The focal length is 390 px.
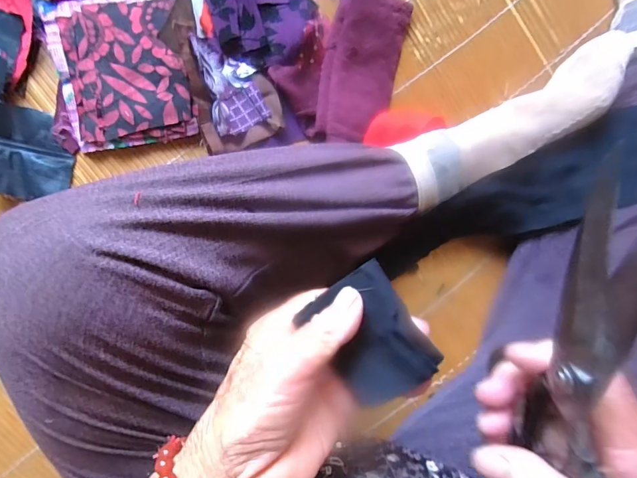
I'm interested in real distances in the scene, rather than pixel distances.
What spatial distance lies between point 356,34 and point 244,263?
0.792ft

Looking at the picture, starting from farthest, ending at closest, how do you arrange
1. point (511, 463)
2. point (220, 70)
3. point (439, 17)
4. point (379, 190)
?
point (439, 17) → point (220, 70) → point (379, 190) → point (511, 463)

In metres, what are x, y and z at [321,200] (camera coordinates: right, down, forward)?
(0.001, -0.028, 0.283)

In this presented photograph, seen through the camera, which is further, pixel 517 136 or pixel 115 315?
pixel 517 136

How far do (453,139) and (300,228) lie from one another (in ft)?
0.56

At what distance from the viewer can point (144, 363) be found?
0.22m

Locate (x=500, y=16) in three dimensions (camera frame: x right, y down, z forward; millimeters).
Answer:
(179, -221, 401)

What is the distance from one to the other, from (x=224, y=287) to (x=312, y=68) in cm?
22.8

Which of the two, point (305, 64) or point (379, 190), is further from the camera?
point (305, 64)

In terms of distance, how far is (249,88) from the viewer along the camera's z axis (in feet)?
1.14

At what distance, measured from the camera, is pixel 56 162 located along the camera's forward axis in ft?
1.06

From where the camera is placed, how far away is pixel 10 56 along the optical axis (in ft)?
0.99

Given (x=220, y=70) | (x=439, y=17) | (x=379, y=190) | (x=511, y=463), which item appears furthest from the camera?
(x=439, y=17)

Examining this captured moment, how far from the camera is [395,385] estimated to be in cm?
21.0

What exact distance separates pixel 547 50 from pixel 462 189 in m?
0.19

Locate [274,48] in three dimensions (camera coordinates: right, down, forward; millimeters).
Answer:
(-40, -168, 345)

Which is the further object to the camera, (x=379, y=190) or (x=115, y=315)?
(x=379, y=190)

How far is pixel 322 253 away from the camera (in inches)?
11.69

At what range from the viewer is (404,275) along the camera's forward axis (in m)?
0.39

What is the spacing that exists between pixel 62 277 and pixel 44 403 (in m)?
0.08

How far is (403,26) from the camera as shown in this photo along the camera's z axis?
379mm

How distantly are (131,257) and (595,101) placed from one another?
1.259 feet

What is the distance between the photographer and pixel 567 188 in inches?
14.65
